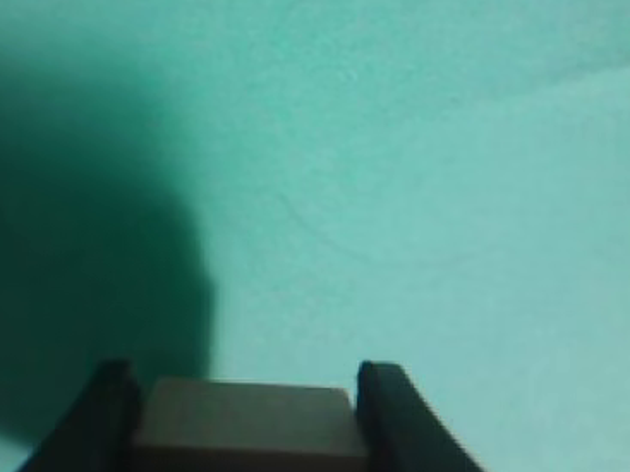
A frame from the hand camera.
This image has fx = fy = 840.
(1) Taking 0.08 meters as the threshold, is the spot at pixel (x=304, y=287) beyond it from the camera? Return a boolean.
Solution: true
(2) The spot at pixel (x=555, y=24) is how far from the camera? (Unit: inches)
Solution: about 6.6 inches
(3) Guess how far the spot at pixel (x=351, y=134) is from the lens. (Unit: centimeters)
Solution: about 15.8 centimeters
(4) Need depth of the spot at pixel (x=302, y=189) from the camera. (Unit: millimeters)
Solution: about 157 millimeters
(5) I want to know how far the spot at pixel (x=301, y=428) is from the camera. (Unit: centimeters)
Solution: about 11.0 centimeters
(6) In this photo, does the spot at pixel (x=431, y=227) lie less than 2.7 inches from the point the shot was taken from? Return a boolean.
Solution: false
